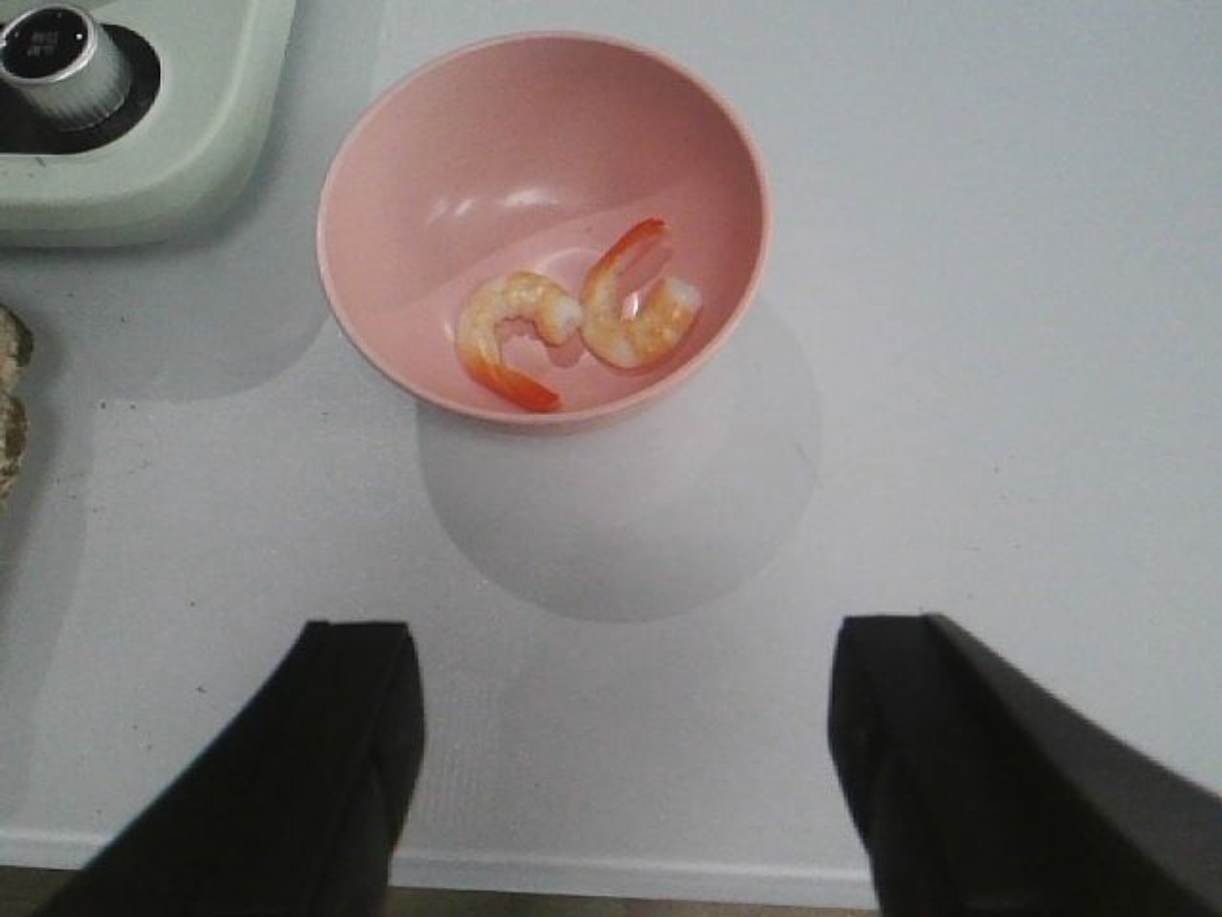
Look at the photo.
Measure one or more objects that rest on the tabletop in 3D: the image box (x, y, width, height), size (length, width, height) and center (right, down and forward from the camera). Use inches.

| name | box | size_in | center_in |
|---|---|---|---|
| pink bowl | [317, 32, 452, 396] | [5.1, 4.9, 2.3] | [-0.7, -2.6, 12.1] |

